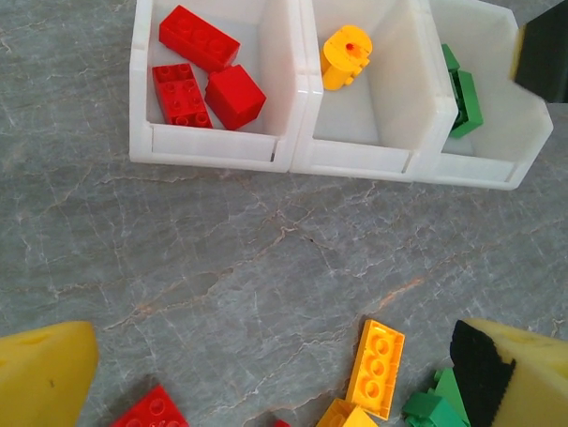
**Question:** How much more must the gripper move forward for its fingers to be level with the loose bricks at (376, 368) (inches)?
**Answer:** 5

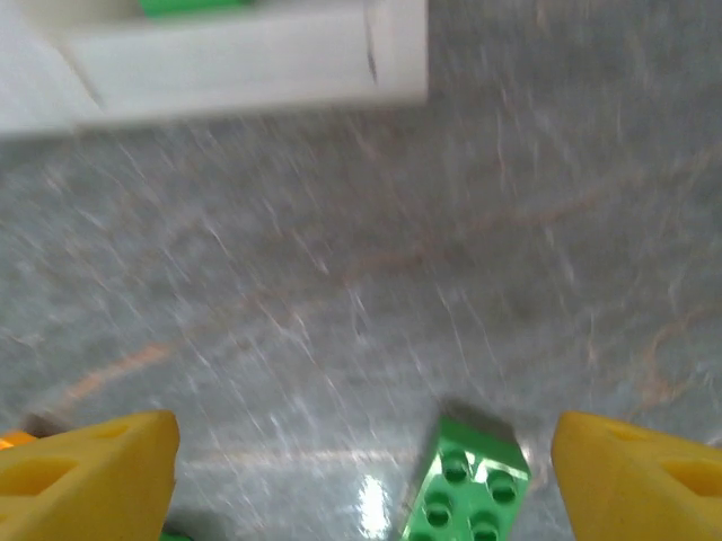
**Question:** How much more must the gripper move forward for its fingers to be level with the green lego at (467, 490) (inches)?
**Answer:** 1

